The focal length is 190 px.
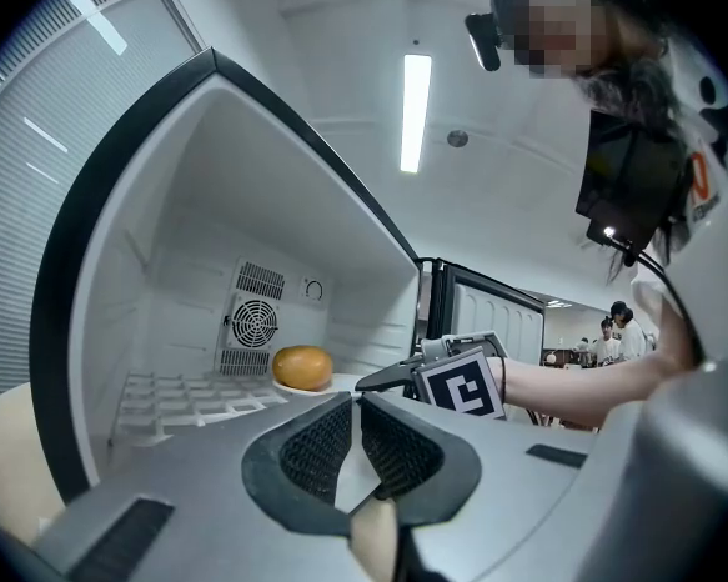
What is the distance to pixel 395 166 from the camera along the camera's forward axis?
2.248m

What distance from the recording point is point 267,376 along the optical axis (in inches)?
10.97

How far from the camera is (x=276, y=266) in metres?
0.311

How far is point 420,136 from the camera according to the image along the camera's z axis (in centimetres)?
138.4

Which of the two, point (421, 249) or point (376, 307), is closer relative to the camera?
point (376, 307)

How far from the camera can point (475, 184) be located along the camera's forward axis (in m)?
2.279

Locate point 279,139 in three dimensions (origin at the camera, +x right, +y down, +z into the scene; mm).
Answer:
(-60, -111, 108)

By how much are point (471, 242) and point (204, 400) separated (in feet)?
9.820

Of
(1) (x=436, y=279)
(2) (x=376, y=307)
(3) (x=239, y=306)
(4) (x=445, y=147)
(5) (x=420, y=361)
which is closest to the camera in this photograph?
(5) (x=420, y=361)

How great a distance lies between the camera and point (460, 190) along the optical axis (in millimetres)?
2426

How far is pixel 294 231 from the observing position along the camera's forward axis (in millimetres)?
236

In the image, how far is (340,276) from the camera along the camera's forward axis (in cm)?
39.8

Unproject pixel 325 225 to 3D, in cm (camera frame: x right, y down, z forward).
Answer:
(-4.6, -8.0, 21.9)

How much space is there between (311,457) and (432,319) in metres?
0.280

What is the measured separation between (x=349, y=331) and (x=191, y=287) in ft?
0.929

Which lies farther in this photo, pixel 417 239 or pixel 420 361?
pixel 417 239

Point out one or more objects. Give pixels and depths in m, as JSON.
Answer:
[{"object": "circular fan grille", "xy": [252, 325], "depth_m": 0.270}]

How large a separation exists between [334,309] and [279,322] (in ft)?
0.424
